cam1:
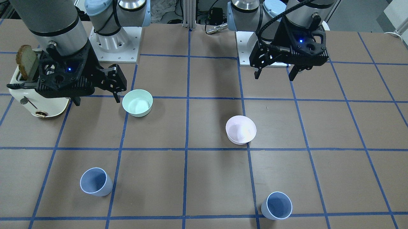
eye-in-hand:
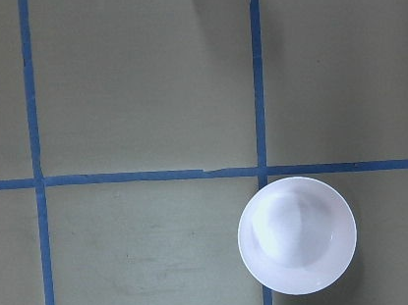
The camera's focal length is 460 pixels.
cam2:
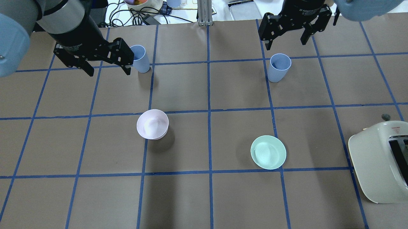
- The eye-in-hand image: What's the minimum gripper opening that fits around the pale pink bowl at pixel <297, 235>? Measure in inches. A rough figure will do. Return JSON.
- {"estimate_in": 5}
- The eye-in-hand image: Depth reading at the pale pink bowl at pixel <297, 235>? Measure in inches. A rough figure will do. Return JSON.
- {"estimate_in": 20}
